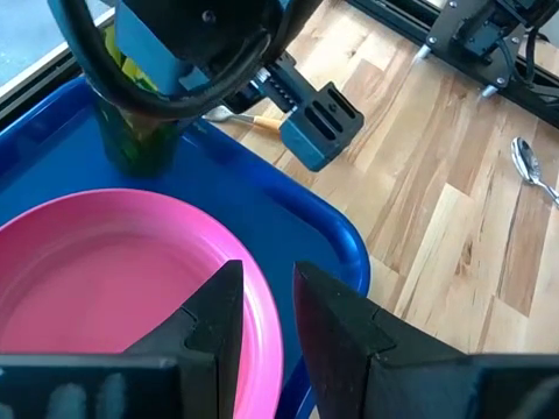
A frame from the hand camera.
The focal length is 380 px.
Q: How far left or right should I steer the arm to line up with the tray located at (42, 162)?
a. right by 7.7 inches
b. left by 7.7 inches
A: b. left by 7.7 inches
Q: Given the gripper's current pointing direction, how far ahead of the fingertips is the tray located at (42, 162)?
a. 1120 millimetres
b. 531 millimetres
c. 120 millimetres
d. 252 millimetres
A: d. 252 millimetres
